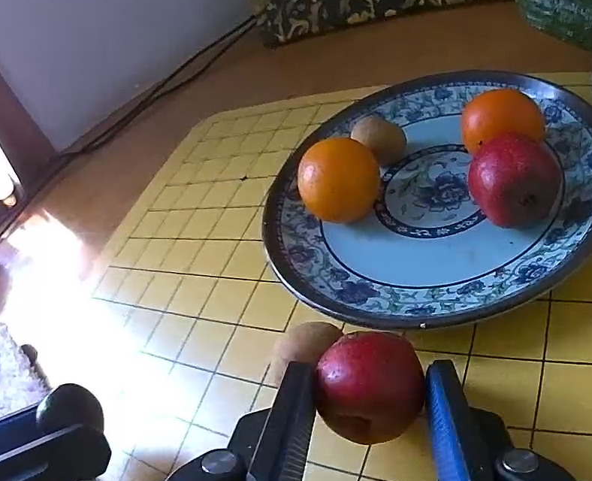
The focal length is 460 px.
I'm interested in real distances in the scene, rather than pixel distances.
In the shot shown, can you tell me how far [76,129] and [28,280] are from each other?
10.30 inches

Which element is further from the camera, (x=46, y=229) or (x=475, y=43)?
(x=46, y=229)

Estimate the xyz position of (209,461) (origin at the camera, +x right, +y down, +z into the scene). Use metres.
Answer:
(-0.018, 0.042, 0.080)

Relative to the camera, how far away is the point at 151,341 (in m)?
0.205

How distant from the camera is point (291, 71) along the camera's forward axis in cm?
35.7

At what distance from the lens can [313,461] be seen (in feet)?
0.438

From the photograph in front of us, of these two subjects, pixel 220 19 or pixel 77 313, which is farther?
pixel 220 19

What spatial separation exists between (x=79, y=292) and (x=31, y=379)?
2.64 inches

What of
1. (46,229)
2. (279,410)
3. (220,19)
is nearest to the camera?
(279,410)

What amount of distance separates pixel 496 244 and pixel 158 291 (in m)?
0.160

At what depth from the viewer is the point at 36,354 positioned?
0.245 metres

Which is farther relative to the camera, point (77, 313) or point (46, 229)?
point (46, 229)

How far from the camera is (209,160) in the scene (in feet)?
0.981

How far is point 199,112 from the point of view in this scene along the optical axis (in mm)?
378

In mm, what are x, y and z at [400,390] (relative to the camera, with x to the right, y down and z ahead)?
(25, 37, 108)

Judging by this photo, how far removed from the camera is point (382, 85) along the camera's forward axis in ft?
0.891

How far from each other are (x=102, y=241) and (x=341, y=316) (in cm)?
21.2

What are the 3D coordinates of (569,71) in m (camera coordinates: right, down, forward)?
(0.149, -0.098, 0.214)

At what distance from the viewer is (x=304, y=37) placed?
1.316 ft

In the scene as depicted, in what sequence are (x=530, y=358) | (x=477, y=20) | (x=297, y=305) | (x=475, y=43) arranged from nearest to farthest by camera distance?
(x=530, y=358)
(x=297, y=305)
(x=475, y=43)
(x=477, y=20)

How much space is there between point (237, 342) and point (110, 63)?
437 mm

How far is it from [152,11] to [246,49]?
0.433 ft

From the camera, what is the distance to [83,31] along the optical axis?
1.483ft
